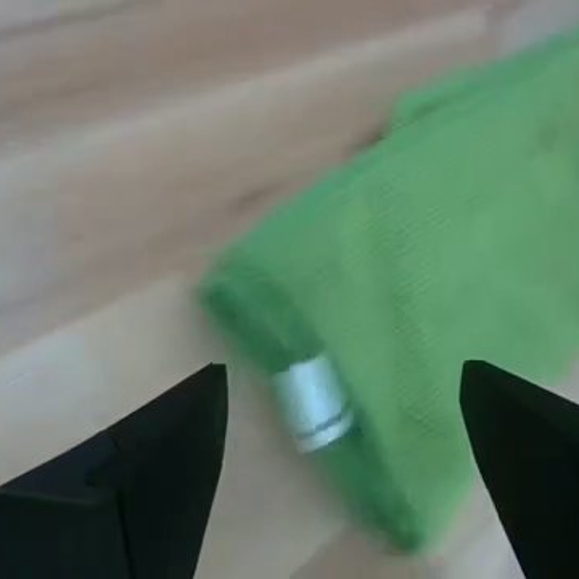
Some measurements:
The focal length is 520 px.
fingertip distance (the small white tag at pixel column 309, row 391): 3.4 centimeters
